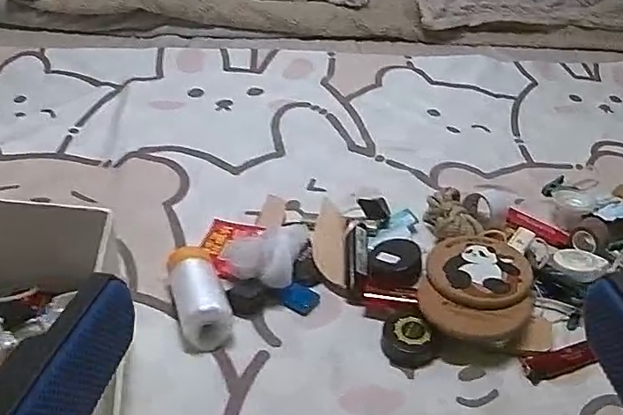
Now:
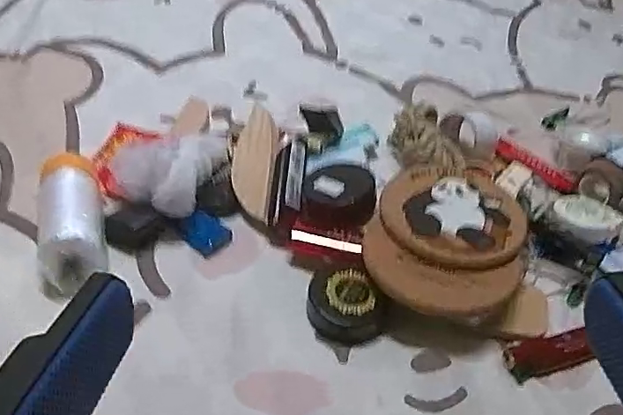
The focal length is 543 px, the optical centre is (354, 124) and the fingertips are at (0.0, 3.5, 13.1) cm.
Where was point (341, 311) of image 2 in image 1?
[407, 344]
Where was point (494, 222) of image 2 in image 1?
[509, 273]
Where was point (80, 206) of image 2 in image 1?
[209, 286]
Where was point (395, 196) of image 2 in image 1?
[436, 261]
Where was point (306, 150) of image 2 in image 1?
[366, 232]
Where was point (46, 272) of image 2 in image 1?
[188, 336]
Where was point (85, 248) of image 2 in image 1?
[220, 316]
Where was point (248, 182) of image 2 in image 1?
[326, 259]
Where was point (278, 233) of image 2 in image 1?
[354, 294]
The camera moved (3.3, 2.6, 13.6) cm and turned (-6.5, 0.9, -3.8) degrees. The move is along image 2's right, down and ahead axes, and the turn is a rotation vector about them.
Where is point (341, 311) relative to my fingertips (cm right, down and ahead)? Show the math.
In image 1: (407, 344)
Lens distortion: too large to triangulate
Depth ≈ 29.2 cm
Right of the camera ≈ -0.7 cm
Down from the camera ≈ 10.5 cm
From the fingertips = (right, down, depth) - fingertips = (-0.7, 10.5, 29.2) - (0.0, 3.5, 13.1) = (-0.7, 7.0, 16.1) cm
Between the fingers? no
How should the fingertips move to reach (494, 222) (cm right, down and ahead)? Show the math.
In image 1: (509, 273)
Lens distortion: small
Corrected for the turn = (509, 273) rotated by (6.5, -0.9, 3.8) degrees = (488, 217)
Shift in x = 488 - 494 = -6 px, too small to triangulate
Depth ≈ 33.1 cm
Right of the camera ≈ 8.9 cm
Down from the camera ≈ 6.2 cm
From the fingertips = (right, down, depth) - fingertips = (8.9, 6.2, 33.1) - (0.0, 3.5, 13.1) = (8.9, 2.7, 20.0) cm
Between the fingers? no
